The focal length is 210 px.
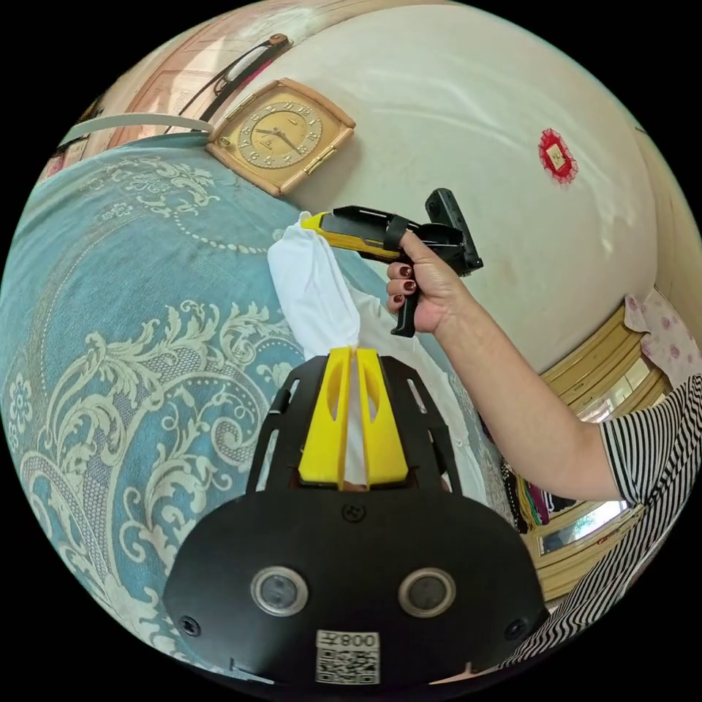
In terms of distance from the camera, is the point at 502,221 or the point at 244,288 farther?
the point at 502,221

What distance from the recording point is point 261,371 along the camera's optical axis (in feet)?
0.808

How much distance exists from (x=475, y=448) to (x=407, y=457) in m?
0.883

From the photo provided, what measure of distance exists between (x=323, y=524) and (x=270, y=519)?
0.015 metres

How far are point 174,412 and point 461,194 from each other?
1.167 meters

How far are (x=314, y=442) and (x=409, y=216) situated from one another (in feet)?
3.336

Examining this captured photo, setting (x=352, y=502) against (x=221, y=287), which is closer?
(x=352, y=502)

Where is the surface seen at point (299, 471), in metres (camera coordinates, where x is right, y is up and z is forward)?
(-0.018, -0.039, 0.063)

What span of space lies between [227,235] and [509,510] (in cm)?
149.2

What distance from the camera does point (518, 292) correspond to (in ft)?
3.387

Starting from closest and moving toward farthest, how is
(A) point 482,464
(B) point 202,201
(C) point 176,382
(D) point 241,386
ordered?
(C) point 176,382 < (D) point 241,386 < (B) point 202,201 < (A) point 482,464

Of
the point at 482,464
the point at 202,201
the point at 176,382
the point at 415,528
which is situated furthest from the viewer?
the point at 482,464

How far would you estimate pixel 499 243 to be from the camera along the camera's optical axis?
83.0 cm

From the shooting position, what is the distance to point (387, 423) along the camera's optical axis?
78 mm

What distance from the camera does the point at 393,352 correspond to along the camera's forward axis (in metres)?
0.574

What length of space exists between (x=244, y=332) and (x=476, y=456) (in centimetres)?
87.6

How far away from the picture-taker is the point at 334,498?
0.165 ft

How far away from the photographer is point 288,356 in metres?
0.294

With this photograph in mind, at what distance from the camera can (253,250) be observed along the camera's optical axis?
1.191 ft

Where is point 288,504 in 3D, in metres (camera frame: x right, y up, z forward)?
(-0.018, -0.041, 0.048)

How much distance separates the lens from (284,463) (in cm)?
6.3

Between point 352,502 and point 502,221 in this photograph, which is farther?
point 502,221

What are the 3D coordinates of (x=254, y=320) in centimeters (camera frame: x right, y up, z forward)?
(-14.4, 5.5, 28.0)
